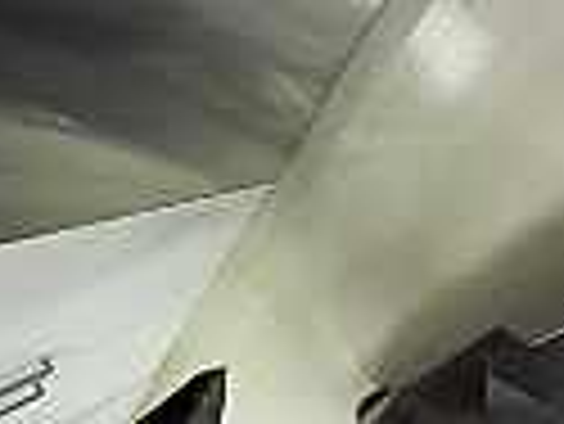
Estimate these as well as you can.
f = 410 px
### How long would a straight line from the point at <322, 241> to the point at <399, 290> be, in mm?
221 mm.

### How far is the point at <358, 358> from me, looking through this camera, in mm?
1012 mm.

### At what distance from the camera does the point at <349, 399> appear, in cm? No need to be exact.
106 cm.

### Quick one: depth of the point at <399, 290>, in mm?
904 mm.

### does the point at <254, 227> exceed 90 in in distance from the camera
No.

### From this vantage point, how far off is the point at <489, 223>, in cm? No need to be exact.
76 cm.

